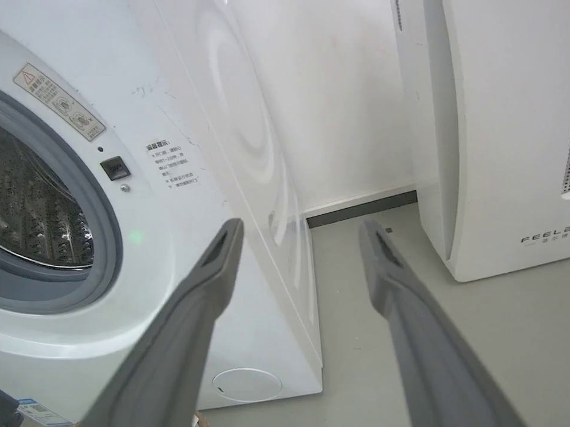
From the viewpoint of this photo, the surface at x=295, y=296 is 457 millimetres away.
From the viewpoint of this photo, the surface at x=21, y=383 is 513 millimetres away.
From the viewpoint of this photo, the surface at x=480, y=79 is 360 millimetres away.
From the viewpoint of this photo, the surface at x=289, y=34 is 662 millimetres away.
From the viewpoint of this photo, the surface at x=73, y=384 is 503 millimetres away.
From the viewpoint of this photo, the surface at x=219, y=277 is 83 millimetres away.
